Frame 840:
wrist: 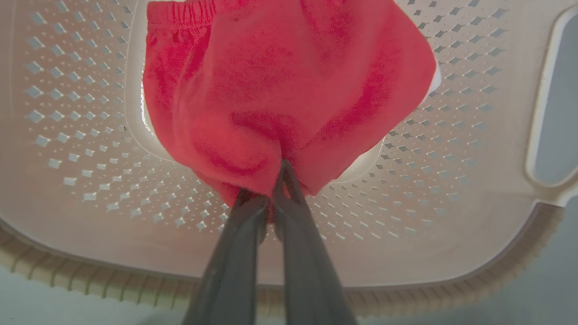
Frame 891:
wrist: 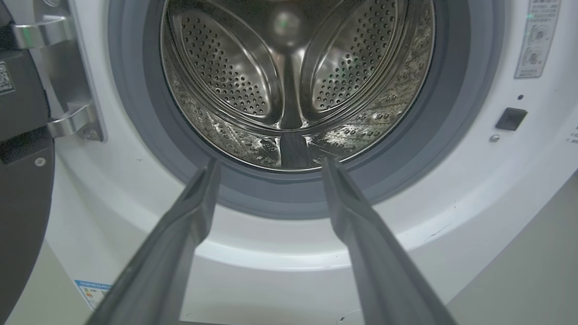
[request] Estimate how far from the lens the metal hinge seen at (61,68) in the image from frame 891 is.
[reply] Depth: 209 millimetres.
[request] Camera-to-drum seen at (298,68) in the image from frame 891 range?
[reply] It's roughly 603 millimetres from the lens.
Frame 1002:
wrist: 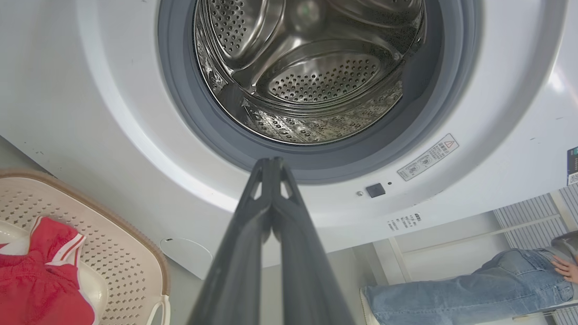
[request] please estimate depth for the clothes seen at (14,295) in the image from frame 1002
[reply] 282 millimetres from the camera.
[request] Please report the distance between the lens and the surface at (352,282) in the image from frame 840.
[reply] That's 139 millimetres.
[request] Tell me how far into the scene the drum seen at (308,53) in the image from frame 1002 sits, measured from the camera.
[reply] Estimated at 655 millimetres.
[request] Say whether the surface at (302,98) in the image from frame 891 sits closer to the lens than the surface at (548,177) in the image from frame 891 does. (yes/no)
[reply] no
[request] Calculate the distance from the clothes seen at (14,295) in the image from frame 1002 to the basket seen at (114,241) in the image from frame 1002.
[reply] Somewhere around 131 millimetres.
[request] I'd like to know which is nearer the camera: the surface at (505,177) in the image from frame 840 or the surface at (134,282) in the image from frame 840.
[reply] I'd say the surface at (134,282) in the image from frame 840.
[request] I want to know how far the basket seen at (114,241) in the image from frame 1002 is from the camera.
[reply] Maybe 399 millimetres.
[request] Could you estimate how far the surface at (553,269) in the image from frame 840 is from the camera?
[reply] 367 millimetres from the camera.
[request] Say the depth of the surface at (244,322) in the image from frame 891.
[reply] The surface at (244,322) in the image from frame 891 sits about 470 millimetres away.
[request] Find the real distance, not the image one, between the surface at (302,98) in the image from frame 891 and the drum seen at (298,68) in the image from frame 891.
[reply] My estimate is 78 millimetres.
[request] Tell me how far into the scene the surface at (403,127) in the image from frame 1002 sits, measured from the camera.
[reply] 341 millimetres, roughly.
